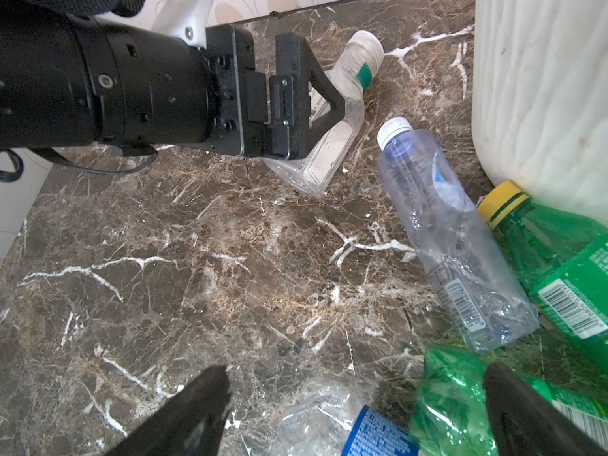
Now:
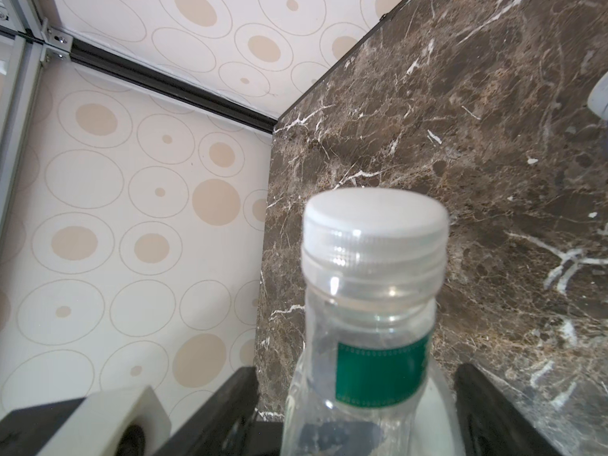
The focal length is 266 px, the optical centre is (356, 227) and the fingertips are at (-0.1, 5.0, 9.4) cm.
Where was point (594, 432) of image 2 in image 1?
[333, 366]
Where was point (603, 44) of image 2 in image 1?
[398, 111]
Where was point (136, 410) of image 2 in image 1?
out of view
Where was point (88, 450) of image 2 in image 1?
out of view
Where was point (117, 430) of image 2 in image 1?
out of view
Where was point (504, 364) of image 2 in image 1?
[288, 321]
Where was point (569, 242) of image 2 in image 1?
[351, 231]
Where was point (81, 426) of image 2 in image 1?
out of view
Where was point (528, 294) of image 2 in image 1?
[318, 266]
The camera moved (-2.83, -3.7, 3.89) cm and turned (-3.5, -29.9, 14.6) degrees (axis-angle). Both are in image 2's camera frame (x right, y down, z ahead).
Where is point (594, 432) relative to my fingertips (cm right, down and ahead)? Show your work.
In image 1: (333, 366)
Lens distortion: small
Corrected for the turn = (333, 366) rotated by (3.5, 29.9, -14.6) degrees = (517, 345)
Shift in y = 345 - 432 = -87 px
Pixels from centre = 345 - 227 = 118 px
Depth = (focal length * move down - pixels from centre * move ahead) / shift = (266 * (-3.7) - 118 * 3.89) / (-87) = (-984.2 - 459.02) / (-87) = -1443.22 / (-87) = 16.6 cm
Right of the camera: about 14.9 cm
Down from the camera: about 12.0 cm
From the fingertips = (right, down, depth) - fingertips = (14.9, 12.0, 16.6) - (-0.1, 5.0, 9.4) = (15.0, 7.0, 7.2) cm
Would closing now pinch that exact spot? no
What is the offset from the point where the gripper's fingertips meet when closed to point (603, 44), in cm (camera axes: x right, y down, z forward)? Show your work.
In image 1: (398, 111)
Lens distortion: small
Corrected for the turn = (398, 111) rotated by (3.5, 29.9, -14.6) degrees = (526, 32)
Shift in x = 526 - 603 = -77 px
Pixels from centre = 526 - 356 = 170 px
Depth = (focal length * move right - pixels from centre * move ahead) / shift = (266 * (-2.83) - 170 * 3.89) / (-77) = (-752.78 - 661.3) / (-77) = -1414.08 / (-77) = 18.4 cm
Right of the camera: about 17.2 cm
Down from the camera: about -11.9 cm
From the fingertips = (right, down, depth) - fingertips = (17.2, -11.9, 18.4) - (-0.1, 5.0, 9.4) = (17.3, -16.9, 9.0) cm
Would closing now pinch that exact spot? no
